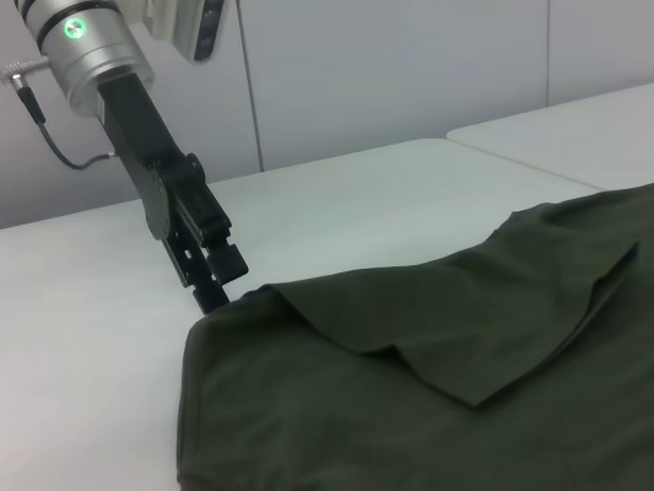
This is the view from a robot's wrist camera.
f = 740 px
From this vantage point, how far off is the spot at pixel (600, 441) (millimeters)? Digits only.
335
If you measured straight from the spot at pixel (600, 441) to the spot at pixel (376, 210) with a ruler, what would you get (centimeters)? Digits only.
35.6
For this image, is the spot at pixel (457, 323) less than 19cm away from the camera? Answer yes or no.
No.
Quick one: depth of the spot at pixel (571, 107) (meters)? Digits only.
0.951
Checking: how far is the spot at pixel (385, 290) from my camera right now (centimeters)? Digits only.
47.9
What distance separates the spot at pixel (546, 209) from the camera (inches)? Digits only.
22.8
